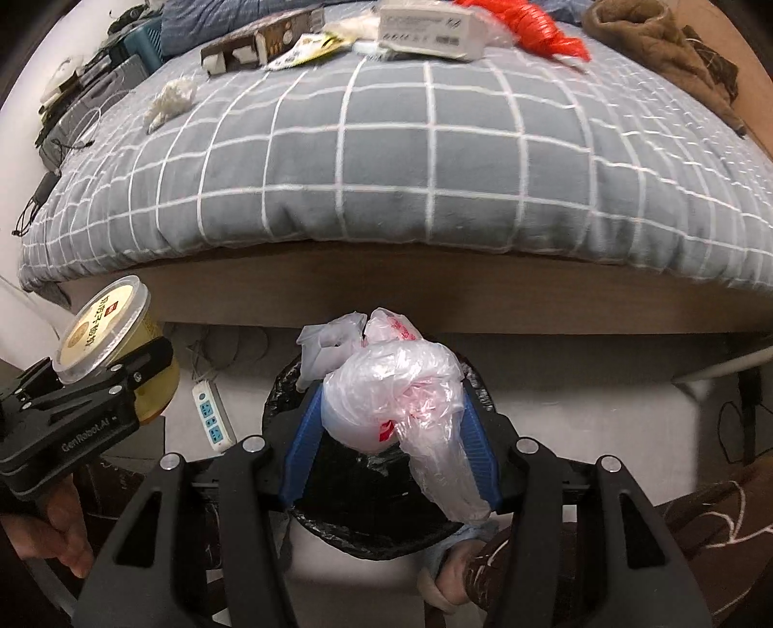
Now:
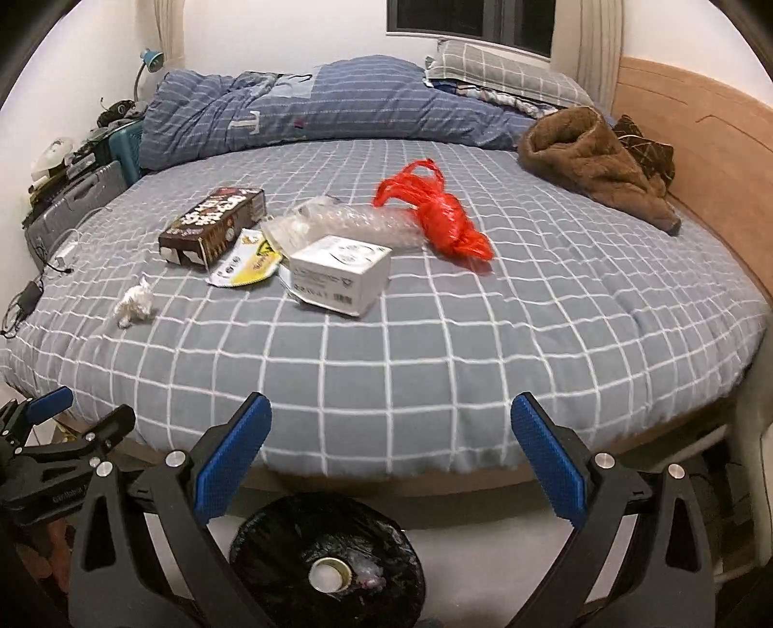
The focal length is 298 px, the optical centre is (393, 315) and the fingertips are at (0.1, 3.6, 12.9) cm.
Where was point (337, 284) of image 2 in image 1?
[441, 25]
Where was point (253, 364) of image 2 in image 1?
[333, 96]
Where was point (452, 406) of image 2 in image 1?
[588, 151]
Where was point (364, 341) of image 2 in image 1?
[476, 79]
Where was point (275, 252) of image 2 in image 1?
[346, 39]
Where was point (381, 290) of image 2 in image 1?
[483, 53]
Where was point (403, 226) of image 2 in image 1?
[491, 23]
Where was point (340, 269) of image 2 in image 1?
[444, 11]
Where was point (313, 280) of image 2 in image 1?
[410, 26]
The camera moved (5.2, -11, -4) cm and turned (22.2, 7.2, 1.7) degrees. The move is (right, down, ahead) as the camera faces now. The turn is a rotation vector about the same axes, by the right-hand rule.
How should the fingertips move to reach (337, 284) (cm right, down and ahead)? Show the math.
Match in image 1: (441, 25)
Lens distortion: too large to triangulate
Depth by eye ≈ 23.8 cm
Right of the camera = (x - centre x) * depth / focal length = (337 - 393) * 23.8 / 298 = -4.5 cm
Down from the camera = (y - centre y) * depth / focal length = (284 - 315) * 23.8 / 298 = -2.5 cm
From the fingertips = (right, down, depth) - fingertips = (-4.5, -2.5, 23.8) - (0.1, 3.6, 12.9) = (-4.6, -6.1, 10.9) cm
Between the fingers? no
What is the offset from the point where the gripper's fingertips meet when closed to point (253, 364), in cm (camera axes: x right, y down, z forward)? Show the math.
Match in image 1: (333, 96)
Lens distortion: too large to triangulate
Depth by eye ≈ 22.1 cm
Right of the camera ≈ -11.4 cm
Down from the camera ≈ 4.0 cm
From the fingertips = (right, down, depth) - fingertips = (-11.4, 4.0, 22.1) - (0.1, 3.6, 12.9) = (-11.5, 0.4, 9.2) cm
Between the fingers? no
